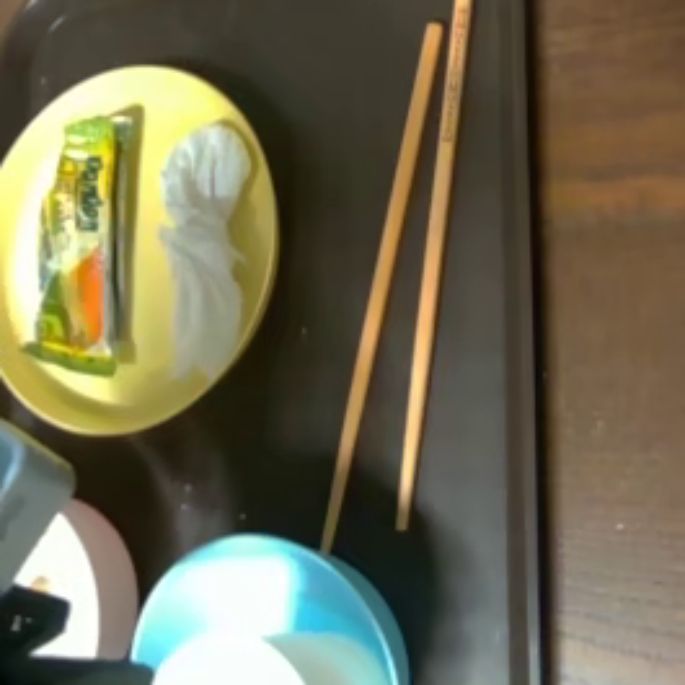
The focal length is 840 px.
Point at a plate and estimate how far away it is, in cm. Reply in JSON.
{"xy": [104, 407], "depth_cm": 42.1}
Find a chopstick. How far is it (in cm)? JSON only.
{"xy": [430, 32], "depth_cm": 36.8}
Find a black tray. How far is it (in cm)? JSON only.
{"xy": [283, 6], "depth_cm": 40.8}
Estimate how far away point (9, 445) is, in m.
0.223
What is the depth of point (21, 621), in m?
0.275
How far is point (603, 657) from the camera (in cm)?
31.7
